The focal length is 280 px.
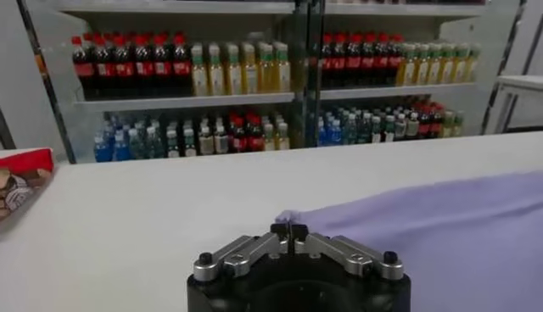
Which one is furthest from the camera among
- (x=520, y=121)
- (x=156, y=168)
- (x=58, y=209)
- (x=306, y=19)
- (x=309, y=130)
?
(x=520, y=121)

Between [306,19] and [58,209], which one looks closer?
[58,209]

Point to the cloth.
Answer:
(442, 229)

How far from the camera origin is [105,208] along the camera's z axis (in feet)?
1.09

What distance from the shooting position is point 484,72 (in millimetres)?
1406

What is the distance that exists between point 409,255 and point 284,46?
1106mm

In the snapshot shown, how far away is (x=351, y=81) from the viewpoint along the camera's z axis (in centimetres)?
132.9

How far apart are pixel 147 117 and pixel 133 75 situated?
0.990 feet

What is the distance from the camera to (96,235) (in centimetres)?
28.9

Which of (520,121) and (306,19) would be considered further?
(520,121)

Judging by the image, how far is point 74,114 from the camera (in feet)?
3.53

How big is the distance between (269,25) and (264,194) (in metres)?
1.28

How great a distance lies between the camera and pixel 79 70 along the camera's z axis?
1057 millimetres

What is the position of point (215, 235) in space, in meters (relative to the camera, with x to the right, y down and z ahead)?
(-0.059, 0.078, 0.292)

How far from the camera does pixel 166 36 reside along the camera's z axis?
112.4 centimetres

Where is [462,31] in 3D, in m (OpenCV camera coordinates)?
(1.024, -0.688, 1.482)

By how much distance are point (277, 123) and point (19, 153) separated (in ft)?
3.37

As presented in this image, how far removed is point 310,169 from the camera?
1.379 feet
